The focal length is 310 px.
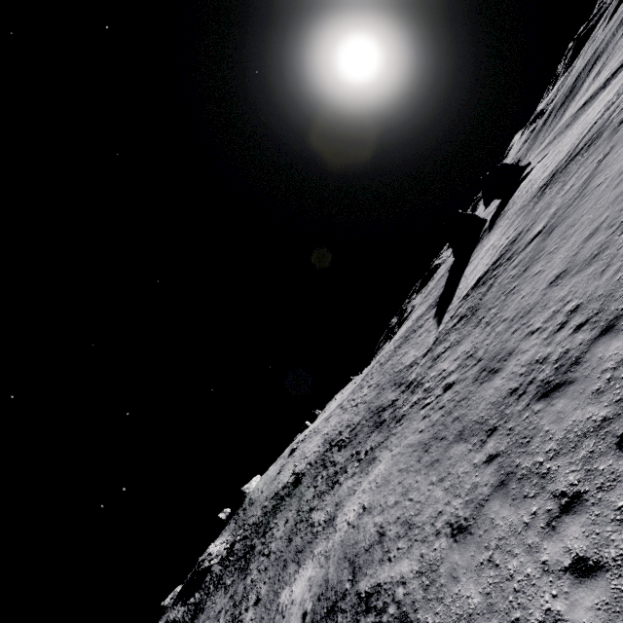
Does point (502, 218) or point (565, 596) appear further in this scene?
point (502, 218)

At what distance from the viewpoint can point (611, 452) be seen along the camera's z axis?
4895 mm

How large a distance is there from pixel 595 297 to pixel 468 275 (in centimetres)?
2564

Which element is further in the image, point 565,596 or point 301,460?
point 301,460

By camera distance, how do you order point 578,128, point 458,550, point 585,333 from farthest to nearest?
point 578,128
point 585,333
point 458,550

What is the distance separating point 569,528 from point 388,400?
24484 mm

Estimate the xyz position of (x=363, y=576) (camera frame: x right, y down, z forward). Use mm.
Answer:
(1813, 9234, 10844)

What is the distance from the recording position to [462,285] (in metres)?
31.8

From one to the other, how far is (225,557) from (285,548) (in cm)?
2742

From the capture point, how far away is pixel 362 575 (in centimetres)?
1095

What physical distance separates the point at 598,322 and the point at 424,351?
21773 mm

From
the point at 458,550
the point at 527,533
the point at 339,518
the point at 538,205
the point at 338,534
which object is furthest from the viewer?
the point at 538,205

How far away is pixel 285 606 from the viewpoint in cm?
1761

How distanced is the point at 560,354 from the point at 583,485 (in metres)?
4.07

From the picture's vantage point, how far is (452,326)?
23656mm

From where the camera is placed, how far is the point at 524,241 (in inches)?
761

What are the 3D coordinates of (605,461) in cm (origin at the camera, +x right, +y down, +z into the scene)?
(462, 236, 489)

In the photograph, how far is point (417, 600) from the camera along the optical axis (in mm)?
7363

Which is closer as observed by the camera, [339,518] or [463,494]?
[463,494]

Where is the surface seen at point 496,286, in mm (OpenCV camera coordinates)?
(11097, -1485, 18641)

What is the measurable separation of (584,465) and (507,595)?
250 cm

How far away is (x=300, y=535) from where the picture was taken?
24406 mm

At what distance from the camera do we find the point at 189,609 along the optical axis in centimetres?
4125
